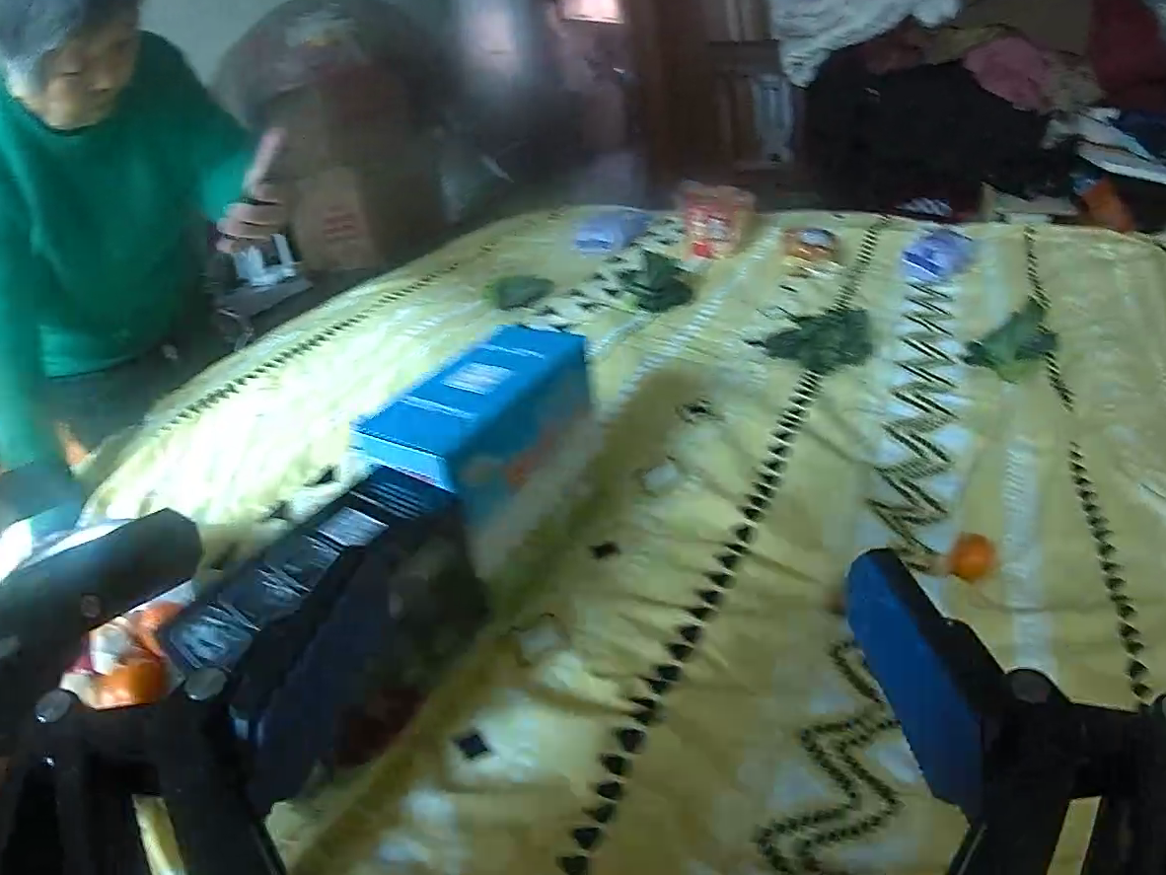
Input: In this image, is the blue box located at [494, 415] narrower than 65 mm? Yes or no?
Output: no
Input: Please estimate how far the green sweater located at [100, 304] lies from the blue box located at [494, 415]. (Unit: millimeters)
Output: Somewhere around 688 mm.
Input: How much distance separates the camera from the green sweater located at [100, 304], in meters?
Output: 0.604 m or so.
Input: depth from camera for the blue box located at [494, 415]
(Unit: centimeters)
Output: About 37.8 cm.
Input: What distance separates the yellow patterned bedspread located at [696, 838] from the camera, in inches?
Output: The yellow patterned bedspread located at [696, 838] sits about 10.0 in away.
